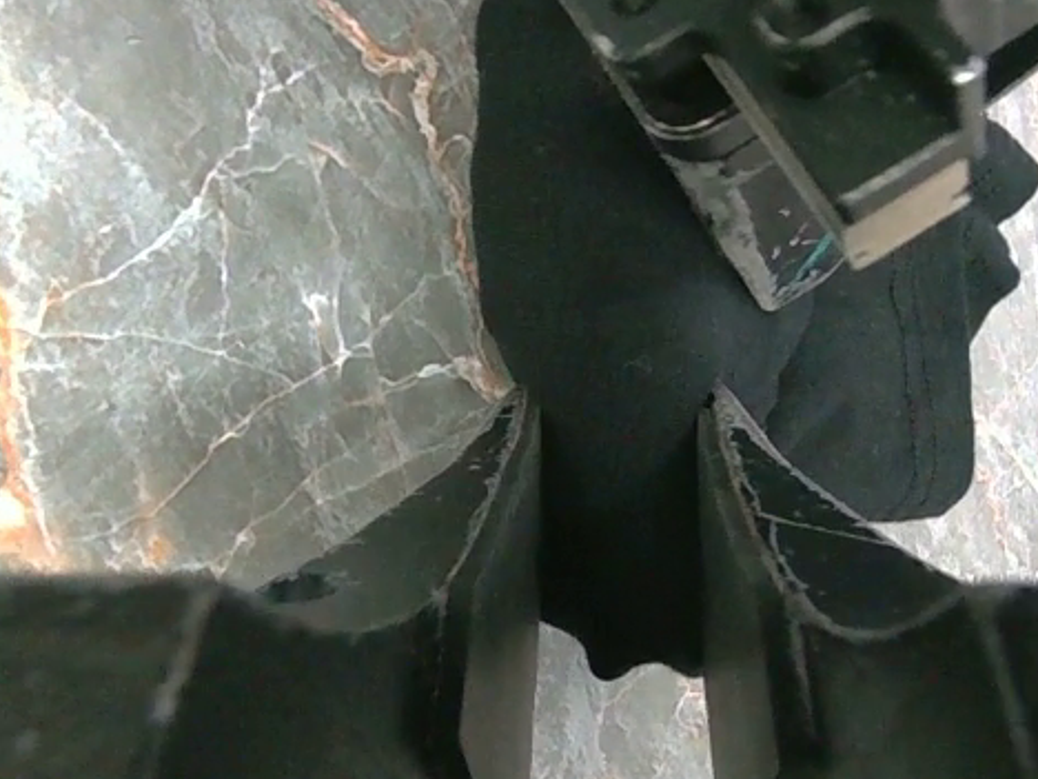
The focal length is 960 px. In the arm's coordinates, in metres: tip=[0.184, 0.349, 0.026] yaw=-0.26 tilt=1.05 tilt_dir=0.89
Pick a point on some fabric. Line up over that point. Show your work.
Fabric: pixel (626, 320)
Where the gripper would land: (562, 396)
Error right in the image ≈ -0.011 m, ignoring height (the point only appears right of the landing spot because of the viewpoint)
Error up in the image ≈ 0.013 m
Image right, in the arm's axes = (cos(yaw), sin(yaw)) = (cos(-0.26), sin(-0.26)) = (0.966, -0.257)
Image up, in the arm's axes = (-sin(yaw), cos(yaw)) = (0.257, 0.966)
Move = error right × image right + error up × image up = -0.011 × (0.966, -0.257) + 0.013 × (0.257, 0.966) = (-0.007, 0.015) m
New position = tip + move = (0.184, 0.349) + (-0.007, 0.015) = (0.177, 0.364) m
Distance to move = √((-0.007)² + 0.015²) = 0.017 m
Lined up already (within 0.02 m)? 0.017 < 0.02, so yes
